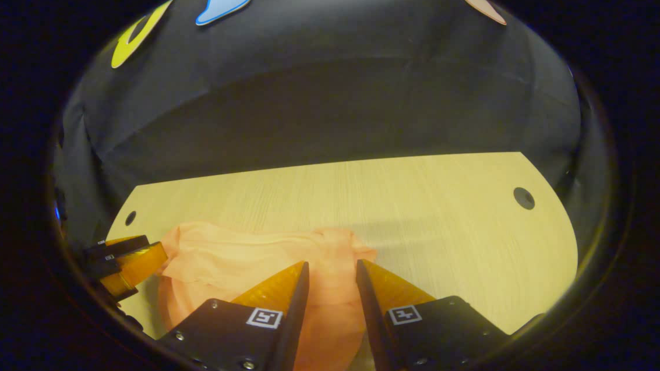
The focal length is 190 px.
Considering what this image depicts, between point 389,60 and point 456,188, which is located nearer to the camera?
point 389,60

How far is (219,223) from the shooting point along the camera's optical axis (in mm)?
297

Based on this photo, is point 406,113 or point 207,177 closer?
point 406,113

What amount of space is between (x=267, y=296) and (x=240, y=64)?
1.020ft

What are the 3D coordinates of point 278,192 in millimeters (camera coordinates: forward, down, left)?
(343, 15, 97)

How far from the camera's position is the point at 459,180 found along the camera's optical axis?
30.6cm

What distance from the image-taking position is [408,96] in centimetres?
23.5

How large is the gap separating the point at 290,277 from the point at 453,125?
355 millimetres

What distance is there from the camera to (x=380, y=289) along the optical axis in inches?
3.65

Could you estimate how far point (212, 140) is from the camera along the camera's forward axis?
31.6cm

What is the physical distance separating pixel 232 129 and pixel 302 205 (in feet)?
0.680

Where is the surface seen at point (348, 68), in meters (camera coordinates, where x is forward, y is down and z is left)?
(0.207, -0.181, -0.025)

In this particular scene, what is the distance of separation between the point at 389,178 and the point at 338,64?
0.240 metres

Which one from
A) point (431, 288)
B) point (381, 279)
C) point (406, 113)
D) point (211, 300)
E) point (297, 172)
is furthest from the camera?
point (297, 172)

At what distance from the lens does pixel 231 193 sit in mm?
352

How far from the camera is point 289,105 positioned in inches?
10.34

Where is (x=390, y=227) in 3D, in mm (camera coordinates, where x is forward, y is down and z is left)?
(264, 72, -91)

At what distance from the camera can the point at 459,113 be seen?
0.246 m

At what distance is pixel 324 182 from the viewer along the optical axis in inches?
13.79

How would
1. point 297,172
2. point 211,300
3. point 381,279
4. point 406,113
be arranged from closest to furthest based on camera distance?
1. point 211,300
2. point 381,279
3. point 406,113
4. point 297,172

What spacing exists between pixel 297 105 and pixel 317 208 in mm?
194

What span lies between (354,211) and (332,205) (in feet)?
0.127

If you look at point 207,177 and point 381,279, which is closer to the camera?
point 381,279
